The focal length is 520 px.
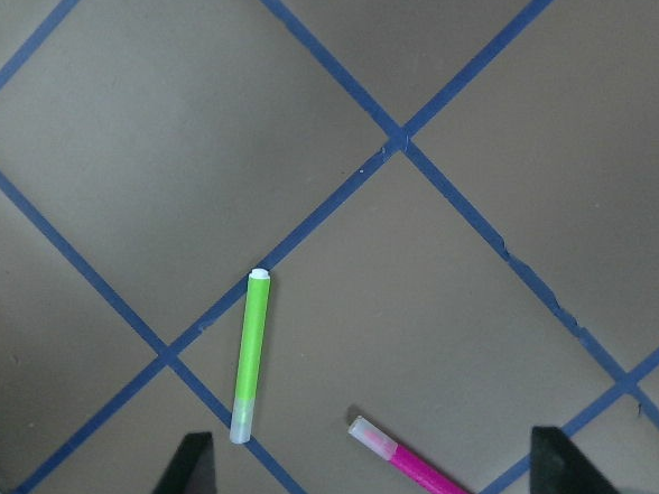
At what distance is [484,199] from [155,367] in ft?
0.912

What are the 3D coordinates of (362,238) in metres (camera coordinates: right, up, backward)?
(0.024, 0.007, -0.376)

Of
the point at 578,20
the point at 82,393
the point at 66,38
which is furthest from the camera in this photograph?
the point at 82,393

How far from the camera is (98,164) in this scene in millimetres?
389

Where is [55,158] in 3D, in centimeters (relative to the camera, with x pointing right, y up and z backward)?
(-20.6, 6.7, -39.2)

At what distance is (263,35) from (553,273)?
26.6cm

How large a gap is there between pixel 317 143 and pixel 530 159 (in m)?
0.150

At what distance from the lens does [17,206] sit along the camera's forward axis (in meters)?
0.399

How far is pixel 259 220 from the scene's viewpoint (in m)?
0.382

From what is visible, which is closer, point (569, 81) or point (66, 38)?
point (569, 81)

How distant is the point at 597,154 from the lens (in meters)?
0.355

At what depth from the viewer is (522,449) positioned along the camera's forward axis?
0.381 m

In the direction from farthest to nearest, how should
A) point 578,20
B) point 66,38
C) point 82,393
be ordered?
1. point 82,393
2. point 66,38
3. point 578,20

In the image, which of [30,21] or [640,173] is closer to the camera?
[640,173]

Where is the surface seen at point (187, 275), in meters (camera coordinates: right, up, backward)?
(-0.107, -0.021, -0.392)

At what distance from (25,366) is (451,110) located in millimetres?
381

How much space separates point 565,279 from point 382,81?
191 millimetres

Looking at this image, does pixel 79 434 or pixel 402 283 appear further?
pixel 79 434

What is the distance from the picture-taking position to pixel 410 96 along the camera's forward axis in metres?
0.363

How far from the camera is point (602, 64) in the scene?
1.145ft

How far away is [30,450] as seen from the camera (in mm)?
419

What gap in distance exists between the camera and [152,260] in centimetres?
39.3

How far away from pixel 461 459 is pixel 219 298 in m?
0.218
